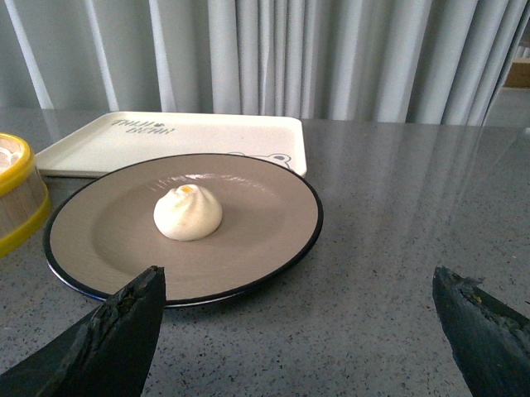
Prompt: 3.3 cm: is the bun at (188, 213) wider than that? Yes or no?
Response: Yes

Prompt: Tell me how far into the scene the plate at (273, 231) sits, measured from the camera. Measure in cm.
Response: Around 28.7 cm

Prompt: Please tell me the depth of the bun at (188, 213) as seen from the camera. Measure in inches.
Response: Around 10.6 in

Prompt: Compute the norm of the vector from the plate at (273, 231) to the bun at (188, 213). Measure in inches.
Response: Around 2.9 in

